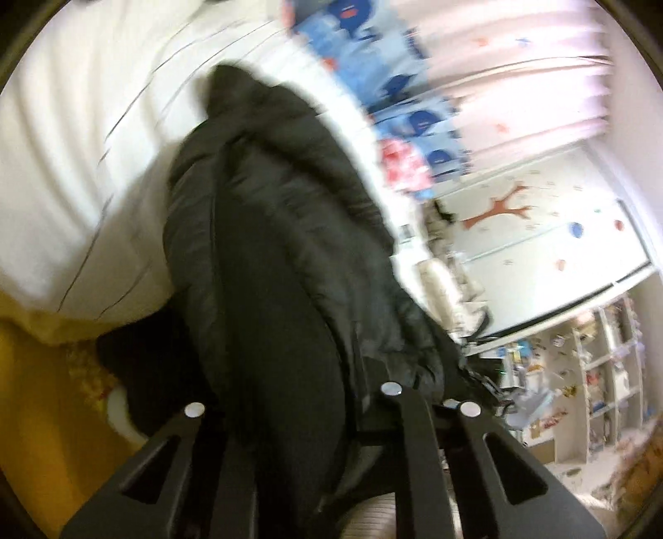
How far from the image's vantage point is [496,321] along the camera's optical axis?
4.754ft

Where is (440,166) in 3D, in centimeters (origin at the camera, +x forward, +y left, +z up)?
(156.1, -75.6, 77.5)

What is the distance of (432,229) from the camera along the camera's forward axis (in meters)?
1.275

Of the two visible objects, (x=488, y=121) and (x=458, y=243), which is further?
(x=458, y=243)

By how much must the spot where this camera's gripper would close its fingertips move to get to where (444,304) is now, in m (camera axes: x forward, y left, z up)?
(0.799, -0.434, -0.066)

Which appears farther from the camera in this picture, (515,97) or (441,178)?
(441,178)

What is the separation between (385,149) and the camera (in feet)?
3.565

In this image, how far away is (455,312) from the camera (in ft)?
3.070

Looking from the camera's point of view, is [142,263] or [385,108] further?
[385,108]

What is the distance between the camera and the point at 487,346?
4.653ft

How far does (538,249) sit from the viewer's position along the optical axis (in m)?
1.380

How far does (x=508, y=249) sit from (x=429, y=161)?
0.847 meters

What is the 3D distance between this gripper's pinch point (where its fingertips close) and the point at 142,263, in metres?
0.164

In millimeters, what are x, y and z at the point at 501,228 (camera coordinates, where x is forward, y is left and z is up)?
(1615, -1275, 372)

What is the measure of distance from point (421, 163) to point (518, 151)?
928 millimetres

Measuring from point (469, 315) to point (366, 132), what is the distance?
1092 mm

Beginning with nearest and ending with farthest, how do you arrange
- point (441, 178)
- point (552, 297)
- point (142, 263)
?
point (142, 263) < point (552, 297) < point (441, 178)

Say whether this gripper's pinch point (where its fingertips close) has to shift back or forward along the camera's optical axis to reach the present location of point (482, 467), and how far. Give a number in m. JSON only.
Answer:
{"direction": "back", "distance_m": 0.088}

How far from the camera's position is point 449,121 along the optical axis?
1163 millimetres

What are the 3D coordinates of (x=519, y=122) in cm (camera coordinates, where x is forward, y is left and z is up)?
(110.8, -122.4, 101.0)

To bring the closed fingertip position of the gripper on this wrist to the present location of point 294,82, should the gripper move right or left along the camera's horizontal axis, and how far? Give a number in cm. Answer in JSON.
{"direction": "left", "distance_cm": 11.7}

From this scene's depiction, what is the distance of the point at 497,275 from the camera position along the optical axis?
1.546 metres

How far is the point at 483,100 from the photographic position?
39.35 inches

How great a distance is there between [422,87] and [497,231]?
116.3cm

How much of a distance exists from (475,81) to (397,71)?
436mm

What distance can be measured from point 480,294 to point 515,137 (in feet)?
3.723

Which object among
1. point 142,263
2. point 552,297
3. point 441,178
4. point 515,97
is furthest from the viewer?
point 441,178
